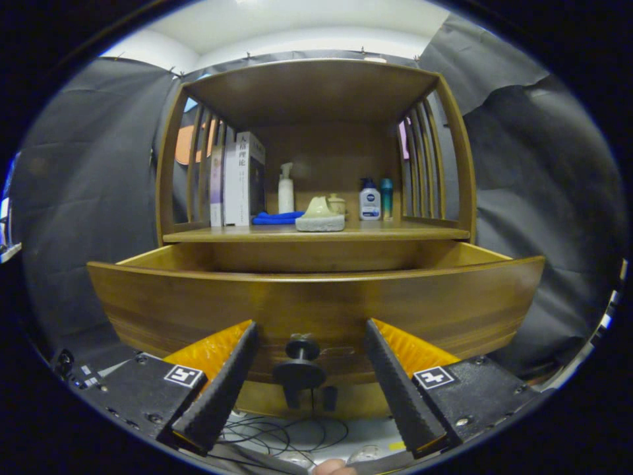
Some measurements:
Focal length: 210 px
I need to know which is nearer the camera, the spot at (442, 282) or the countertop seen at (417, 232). The spot at (442, 282) is nearer the lens.
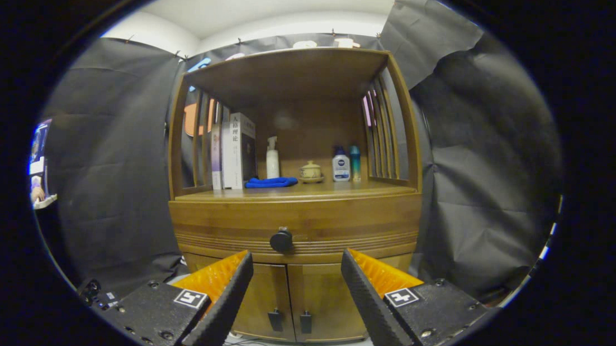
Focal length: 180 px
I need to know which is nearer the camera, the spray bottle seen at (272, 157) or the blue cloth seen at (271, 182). The blue cloth is nearer the lens.
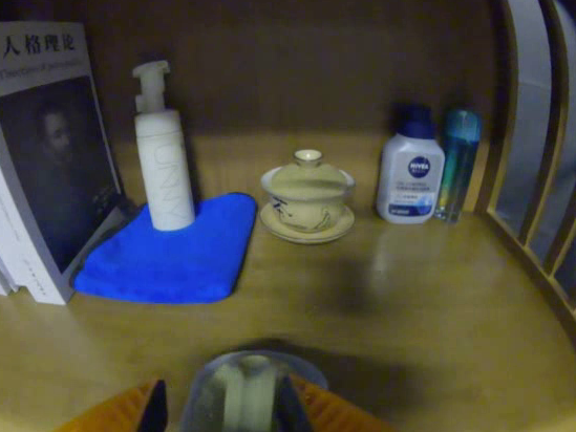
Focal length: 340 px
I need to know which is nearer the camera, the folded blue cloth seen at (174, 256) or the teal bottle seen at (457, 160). The folded blue cloth is nearer the lens.
